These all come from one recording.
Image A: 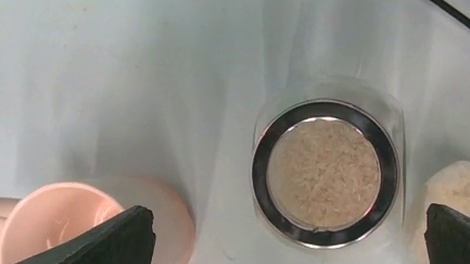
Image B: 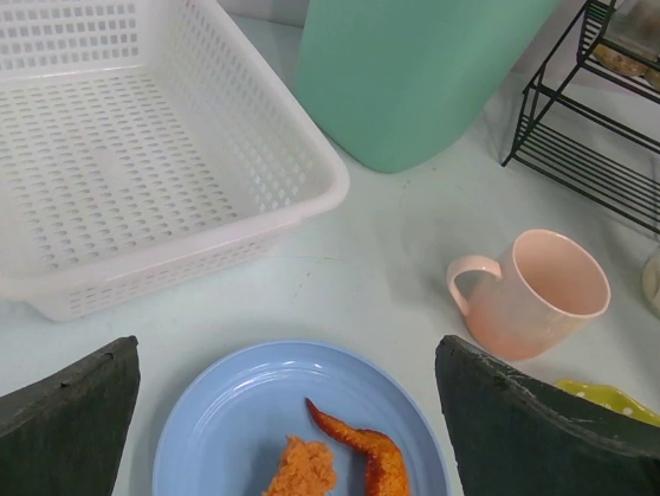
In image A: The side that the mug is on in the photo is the left.
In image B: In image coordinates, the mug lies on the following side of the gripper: right.
